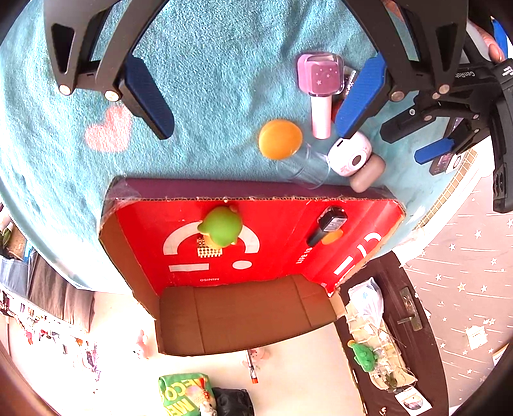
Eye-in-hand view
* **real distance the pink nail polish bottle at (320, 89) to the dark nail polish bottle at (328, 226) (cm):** 18.4
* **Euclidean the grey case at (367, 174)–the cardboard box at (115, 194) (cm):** 23.9
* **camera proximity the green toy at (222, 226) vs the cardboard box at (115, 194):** cardboard box
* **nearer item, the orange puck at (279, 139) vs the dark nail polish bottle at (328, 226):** orange puck
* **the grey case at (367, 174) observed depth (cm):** 18.5
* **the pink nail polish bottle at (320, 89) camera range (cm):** 12.9
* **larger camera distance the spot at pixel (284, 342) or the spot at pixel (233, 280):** spot at pixel (284, 342)
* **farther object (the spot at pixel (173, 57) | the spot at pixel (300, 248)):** spot at pixel (300, 248)
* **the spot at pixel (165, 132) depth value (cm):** 9.6
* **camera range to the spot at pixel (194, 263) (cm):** 28.6
